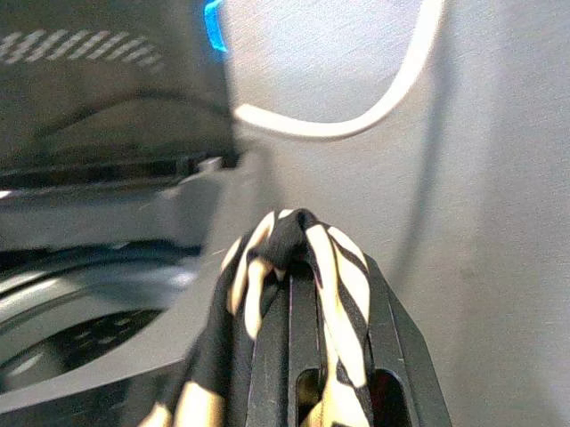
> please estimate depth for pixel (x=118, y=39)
0.407 meters
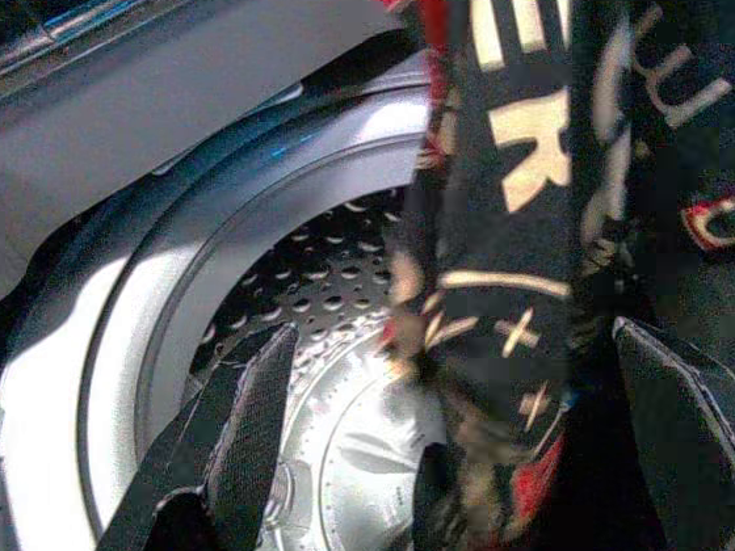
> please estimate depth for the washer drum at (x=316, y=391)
0.659 meters
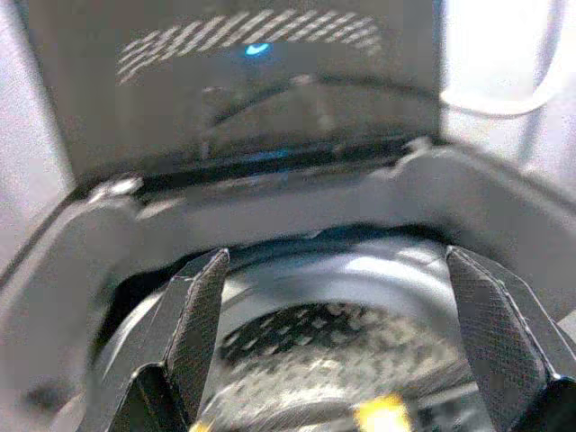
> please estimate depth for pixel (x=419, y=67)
0.409 meters
